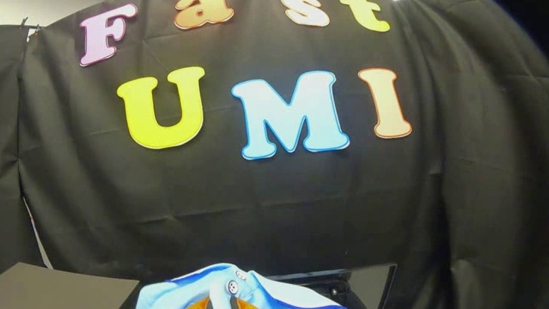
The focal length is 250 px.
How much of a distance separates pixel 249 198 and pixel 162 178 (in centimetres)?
30.7

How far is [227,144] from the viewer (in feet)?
2.64

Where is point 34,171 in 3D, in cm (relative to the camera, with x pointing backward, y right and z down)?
(-59.1, -86.5, 1.3)

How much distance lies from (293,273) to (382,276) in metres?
0.60

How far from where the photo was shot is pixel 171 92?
791mm

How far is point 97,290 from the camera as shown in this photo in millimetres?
256

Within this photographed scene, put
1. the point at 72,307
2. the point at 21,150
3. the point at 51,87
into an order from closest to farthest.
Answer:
the point at 72,307
the point at 21,150
the point at 51,87

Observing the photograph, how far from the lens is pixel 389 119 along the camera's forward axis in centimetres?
82.2

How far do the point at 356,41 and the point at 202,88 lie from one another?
0.61 metres

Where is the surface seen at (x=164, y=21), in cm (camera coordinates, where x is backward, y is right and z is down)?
(-78.4, -38.5, -63.8)

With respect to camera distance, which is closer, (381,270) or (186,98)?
(381,270)

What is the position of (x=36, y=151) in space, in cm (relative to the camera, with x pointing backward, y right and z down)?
(-60.2, -85.5, -7.6)

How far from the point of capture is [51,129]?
25.10 inches

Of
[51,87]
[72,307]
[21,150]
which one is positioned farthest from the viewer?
[51,87]

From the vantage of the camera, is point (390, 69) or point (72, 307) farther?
point (390, 69)

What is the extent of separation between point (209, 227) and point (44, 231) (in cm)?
66.3

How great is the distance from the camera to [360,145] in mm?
820

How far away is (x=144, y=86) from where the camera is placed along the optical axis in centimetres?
77.1

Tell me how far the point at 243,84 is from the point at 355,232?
706mm

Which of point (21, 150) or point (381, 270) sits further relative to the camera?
point (21, 150)

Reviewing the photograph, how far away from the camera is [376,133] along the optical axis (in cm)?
82.3

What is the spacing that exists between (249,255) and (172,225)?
30.6cm

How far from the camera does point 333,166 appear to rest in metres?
0.81
